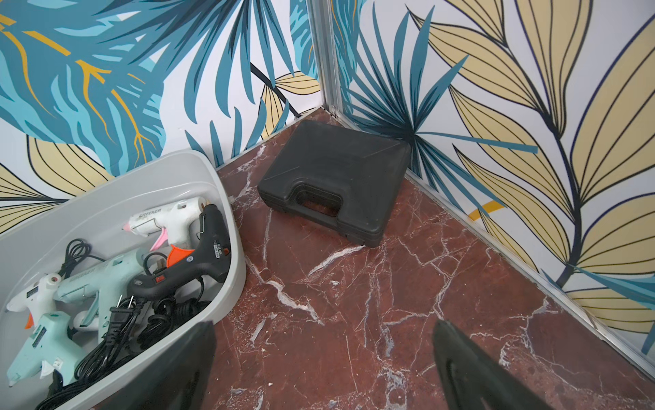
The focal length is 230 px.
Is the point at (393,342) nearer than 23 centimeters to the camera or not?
No.

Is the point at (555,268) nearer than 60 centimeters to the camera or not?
Yes.

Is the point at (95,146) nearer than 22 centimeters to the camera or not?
No.

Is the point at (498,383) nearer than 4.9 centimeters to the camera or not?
No.

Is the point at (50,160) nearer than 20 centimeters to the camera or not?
No.

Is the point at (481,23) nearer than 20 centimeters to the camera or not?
No.

